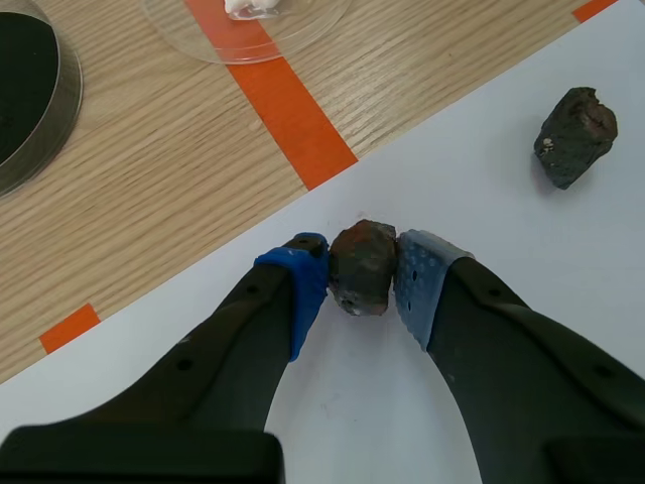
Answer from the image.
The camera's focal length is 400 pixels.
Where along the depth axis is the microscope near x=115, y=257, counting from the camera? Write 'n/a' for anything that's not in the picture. n/a
Where in the image can you see the paper? Write 'n/a' for anything that's not in the picture. x=560, y=270
What's the camera depth reading for the mineral near x=363, y=266? Write 'n/a' for anything that's not in the picture. 125 mm
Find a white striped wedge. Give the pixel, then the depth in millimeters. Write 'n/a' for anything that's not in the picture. n/a
